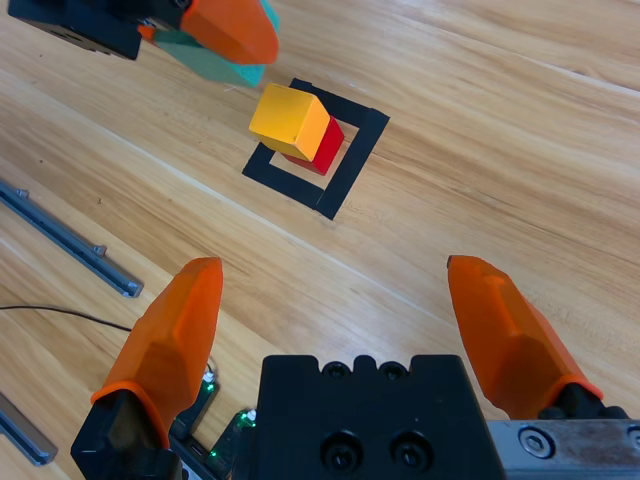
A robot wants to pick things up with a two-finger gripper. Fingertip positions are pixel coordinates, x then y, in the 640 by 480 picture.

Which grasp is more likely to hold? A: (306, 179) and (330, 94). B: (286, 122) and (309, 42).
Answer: A

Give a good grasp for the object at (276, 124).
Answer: [[246, 147], [347, 111]]

